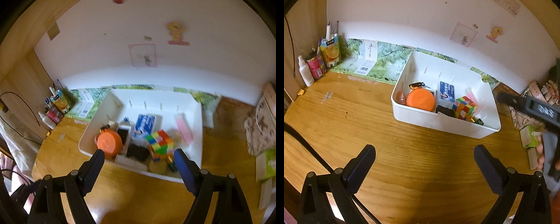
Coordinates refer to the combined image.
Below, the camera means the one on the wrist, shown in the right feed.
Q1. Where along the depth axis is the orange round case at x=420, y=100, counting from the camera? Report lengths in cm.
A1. About 28.7 centimeters.

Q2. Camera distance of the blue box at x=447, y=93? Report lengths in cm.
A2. About 36.3 centimeters.

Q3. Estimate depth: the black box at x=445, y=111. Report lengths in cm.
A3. About 33.1 centimeters.

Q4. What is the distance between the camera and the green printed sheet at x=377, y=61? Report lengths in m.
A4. About 0.419 meters.

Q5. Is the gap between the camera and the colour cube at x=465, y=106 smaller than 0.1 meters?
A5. No.

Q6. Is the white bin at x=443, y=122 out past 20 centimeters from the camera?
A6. Yes.

